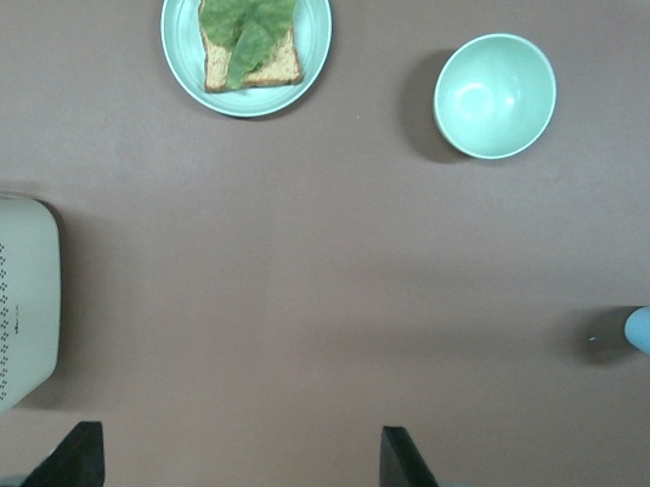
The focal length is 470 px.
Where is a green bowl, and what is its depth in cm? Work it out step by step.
Location: (496, 89)
Opposite edges: (442, 70), (547, 122)
Size in the image = sqrt((547 - 442)^2 + (122 - 70)^2) = 117 px
True size ≈ 13.2 cm
Distance = focal length * true size / size in the image = 470 * 13.2 / 117 = 53.0 cm
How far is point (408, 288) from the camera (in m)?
0.616
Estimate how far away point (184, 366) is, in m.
0.638
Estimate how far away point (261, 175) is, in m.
0.596
